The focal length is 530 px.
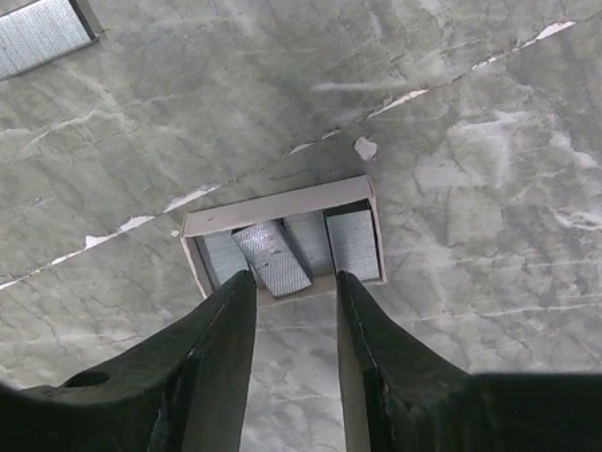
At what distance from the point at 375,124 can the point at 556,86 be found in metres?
0.050

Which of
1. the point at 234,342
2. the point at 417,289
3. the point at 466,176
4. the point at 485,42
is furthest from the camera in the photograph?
the point at 417,289

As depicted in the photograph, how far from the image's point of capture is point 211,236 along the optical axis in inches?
5.92

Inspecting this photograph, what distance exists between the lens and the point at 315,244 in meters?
0.153

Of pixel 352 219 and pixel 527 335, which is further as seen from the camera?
pixel 527 335

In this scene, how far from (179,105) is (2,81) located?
44mm

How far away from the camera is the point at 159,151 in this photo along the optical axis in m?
0.145

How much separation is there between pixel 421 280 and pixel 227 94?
0.086 m

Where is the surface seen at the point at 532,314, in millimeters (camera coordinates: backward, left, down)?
(-184, -81, 31)

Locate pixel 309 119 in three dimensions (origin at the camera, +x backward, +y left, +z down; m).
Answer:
(-0.142, -0.002, -0.029)

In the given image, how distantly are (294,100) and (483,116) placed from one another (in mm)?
52

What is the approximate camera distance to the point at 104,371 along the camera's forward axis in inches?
3.11

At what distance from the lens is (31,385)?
0.187m

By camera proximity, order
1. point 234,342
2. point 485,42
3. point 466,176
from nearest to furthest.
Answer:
point 234,342 → point 485,42 → point 466,176

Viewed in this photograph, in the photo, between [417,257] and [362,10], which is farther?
[417,257]

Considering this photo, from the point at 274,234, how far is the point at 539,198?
0.082 metres

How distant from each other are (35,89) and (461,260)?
13.2 centimetres

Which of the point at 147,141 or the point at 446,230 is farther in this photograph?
the point at 446,230

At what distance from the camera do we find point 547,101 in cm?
14.3

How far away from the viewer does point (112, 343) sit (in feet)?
0.590

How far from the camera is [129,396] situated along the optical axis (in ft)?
0.203

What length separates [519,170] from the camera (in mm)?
154

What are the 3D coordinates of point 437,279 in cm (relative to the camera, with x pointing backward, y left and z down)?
(-17.3, -4.5, 1.7)
